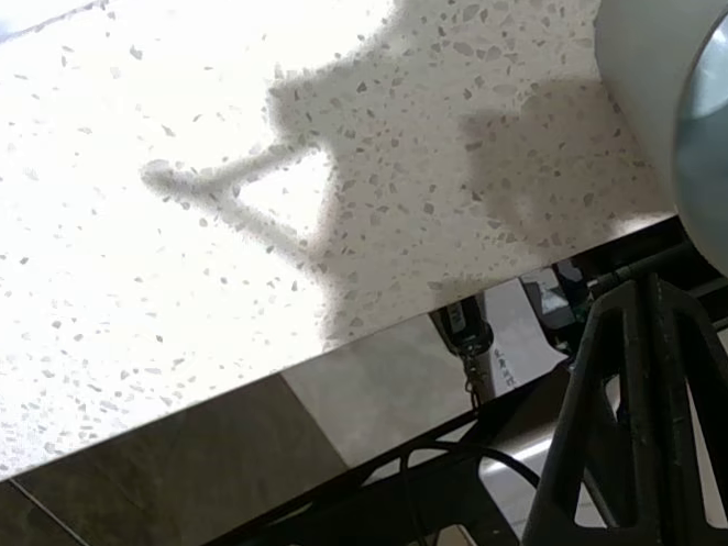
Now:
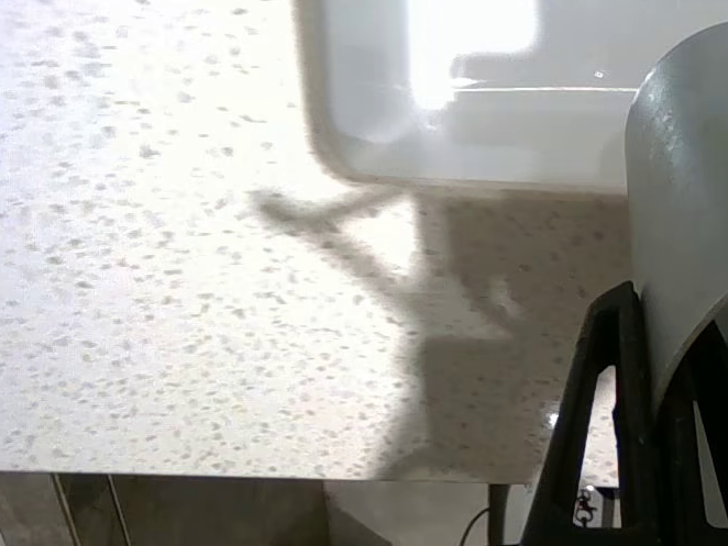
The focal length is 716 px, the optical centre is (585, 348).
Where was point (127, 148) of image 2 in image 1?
out of view
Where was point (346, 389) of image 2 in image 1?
[13, 355]
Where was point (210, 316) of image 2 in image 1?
out of view
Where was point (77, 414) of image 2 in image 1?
out of view
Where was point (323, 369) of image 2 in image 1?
out of view
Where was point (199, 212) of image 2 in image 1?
out of view
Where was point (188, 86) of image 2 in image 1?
out of view
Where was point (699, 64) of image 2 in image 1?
out of view
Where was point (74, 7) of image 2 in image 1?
out of view
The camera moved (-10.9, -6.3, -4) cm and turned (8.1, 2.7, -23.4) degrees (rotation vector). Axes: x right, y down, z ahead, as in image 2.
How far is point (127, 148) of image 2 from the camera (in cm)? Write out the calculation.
Same point in image 1: out of view, so can't triangulate
Depth ≈ 23.7 cm
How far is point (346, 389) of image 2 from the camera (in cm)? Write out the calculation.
Same point in image 1: (13, 355)
Lens distortion: small
With the camera's turn undone = (13, 355) rotated by (-8.1, -2.7, 23.4) degrees = (-11, 214)
Shift in x = -11 - 346 = -357 px
Pixels from centre = -11 - 585 = -596 px
Depth = (focal length · move right - pixels from centre · move ahead) / shift = (716 · (-10.9) - (-596) · (-4)) / (-357) = (-7804.4 - 2384) / (-357) = -10188.4 / (-357) = 28.5 cm
